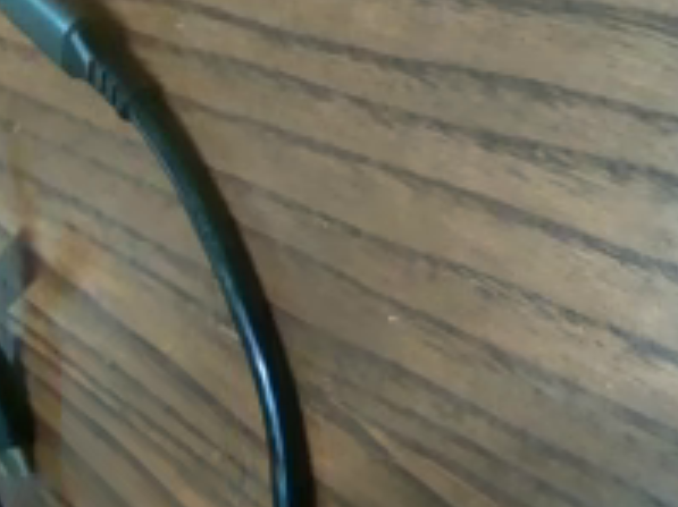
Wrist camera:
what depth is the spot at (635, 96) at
Roughly 4.7 inches from the viewpoint.
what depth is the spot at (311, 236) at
Roughly 6.1 inches from the viewpoint.
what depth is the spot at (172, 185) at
Roughly 7.0 inches from the viewpoint.
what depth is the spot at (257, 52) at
Roughly 6.3 inches from the viewpoint.
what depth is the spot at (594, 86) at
Roughly 4.8 inches from the viewpoint.
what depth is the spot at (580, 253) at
Roughly 5.0 inches from the viewpoint.
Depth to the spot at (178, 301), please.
That's 7.0 inches.
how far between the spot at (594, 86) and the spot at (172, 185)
Roughly 3.0 inches.
